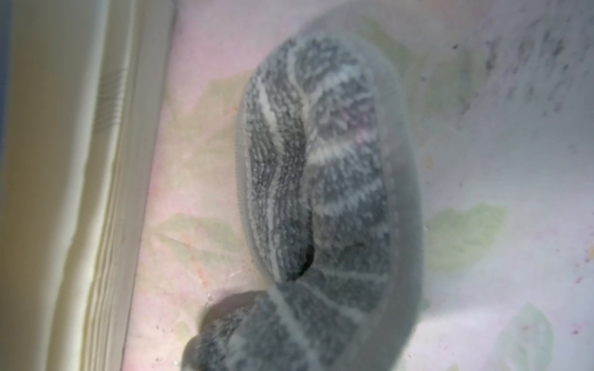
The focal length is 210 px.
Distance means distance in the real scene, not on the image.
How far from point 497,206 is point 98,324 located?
0.184 m

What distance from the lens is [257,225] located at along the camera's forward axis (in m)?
0.082

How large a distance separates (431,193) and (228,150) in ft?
0.276

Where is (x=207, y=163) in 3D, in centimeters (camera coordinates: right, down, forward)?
(-3.6, -0.9, 8.5)

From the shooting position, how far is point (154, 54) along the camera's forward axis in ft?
0.238

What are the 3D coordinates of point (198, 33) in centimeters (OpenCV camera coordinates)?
(-3.5, -5.2, 7.4)

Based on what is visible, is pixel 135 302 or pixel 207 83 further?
pixel 135 302

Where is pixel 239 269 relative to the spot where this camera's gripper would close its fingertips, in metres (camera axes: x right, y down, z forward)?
(-0.026, -0.016, -0.001)

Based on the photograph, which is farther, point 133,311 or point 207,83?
point 133,311

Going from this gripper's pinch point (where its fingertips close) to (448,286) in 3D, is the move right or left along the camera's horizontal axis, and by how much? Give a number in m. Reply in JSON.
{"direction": "right", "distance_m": 0.068}

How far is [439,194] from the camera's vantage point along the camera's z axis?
8.5cm

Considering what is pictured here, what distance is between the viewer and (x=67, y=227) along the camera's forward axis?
85 mm

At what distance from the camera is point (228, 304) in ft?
0.322

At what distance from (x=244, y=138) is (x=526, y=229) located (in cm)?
12.3

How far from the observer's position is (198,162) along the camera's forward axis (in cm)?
8.5

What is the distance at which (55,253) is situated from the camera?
0.085 metres

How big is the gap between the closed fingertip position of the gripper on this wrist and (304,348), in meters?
0.040

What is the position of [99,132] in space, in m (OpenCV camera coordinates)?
(-0.073, -0.019, 0.077)

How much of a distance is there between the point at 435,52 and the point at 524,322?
0.401 ft

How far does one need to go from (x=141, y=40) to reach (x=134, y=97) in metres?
0.018

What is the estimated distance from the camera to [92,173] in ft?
0.267

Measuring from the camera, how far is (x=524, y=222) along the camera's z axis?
0.289 feet

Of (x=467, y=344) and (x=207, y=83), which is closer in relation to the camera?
(x=207, y=83)

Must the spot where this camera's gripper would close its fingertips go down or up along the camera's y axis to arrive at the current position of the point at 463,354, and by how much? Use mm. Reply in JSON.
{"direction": "down", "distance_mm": 26}

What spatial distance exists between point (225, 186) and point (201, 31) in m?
0.053
